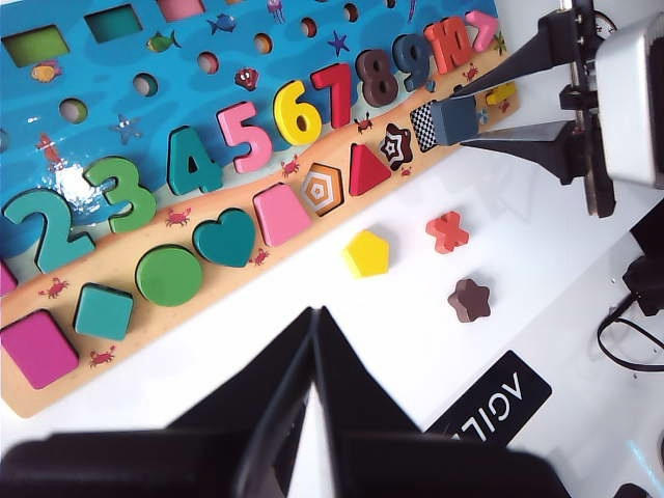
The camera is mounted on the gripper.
which is deeper the surface at (x=229, y=103) or the black label at pixel (x=490, y=403)
Options: the black label at pixel (x=490, y=403) | the surface at (x=229, y=103)
the black label at pixel (x=490, y=403)
which is deeper the surface at (x=635, y=322) or the surface at (x=529, y=168)
Options: the surface at (x=529, y=168) | the surface at (x=635, y=322)
the surface at (x=635, y=322)
which is deeper the surface at (x=329, y=97) or the surface at (x=240, y=470)
Options: the surface at (x=329, y=97) | the surface at (x=240, y=470)
the surface at (x=329, y=97)
which is deeper the surface at (x=507, y=160) or the surface at (x=383, y=282)
Options: the surface at (x=507, y=160) | the surface at (x=383, y=282)
the surface at (x=507, y=160)
In three-dimensional space, how far apart are the surface at (x=229, y=103) and the black label at pixel (x=490, y=403)?
Options: 33 cm | 11 cm | 19 cm
33 cm
How far are the surface at (x=507, y=160) and the surface at (x=329, y=97) from each other?
Options: 19 cm | 34 cm
19 cm
The surface at (x=529, y=168) to the surface at (x=635, y=322), how far?
Options: 16 cm | 23 cm
23 cm
